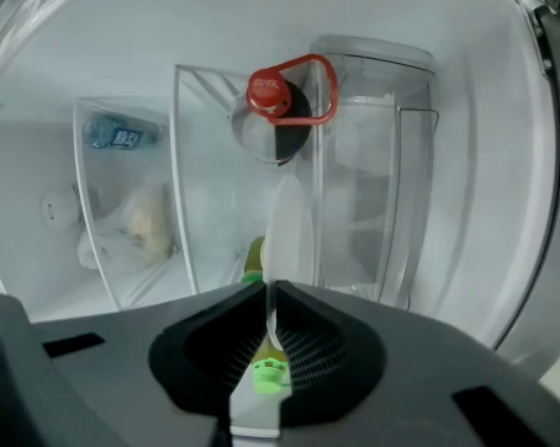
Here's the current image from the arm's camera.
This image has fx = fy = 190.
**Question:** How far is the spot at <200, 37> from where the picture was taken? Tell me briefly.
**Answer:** It's roughly 12 cm from the lens.

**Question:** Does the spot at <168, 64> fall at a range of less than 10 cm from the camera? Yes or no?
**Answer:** No

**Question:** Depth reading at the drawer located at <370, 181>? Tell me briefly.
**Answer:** Looks like 18 cm.

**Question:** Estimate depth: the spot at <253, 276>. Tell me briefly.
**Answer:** 29 cm, roughly.

